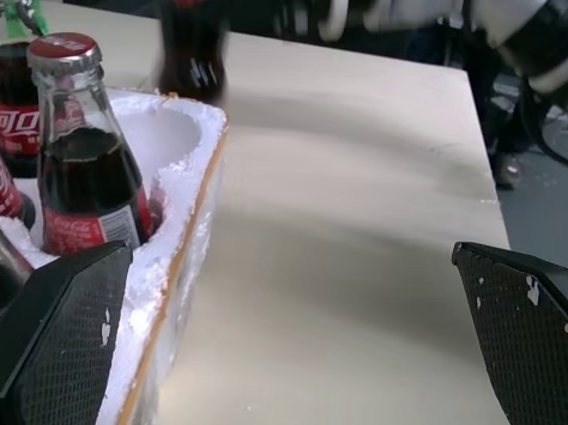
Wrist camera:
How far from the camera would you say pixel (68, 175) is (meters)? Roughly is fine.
~0.20 m
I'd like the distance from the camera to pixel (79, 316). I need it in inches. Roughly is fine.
~3 in
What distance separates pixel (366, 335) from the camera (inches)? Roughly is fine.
~12 in
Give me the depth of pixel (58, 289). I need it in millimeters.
~68 mm
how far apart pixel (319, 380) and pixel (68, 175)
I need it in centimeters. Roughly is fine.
~18 cm
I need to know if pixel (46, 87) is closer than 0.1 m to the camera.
no
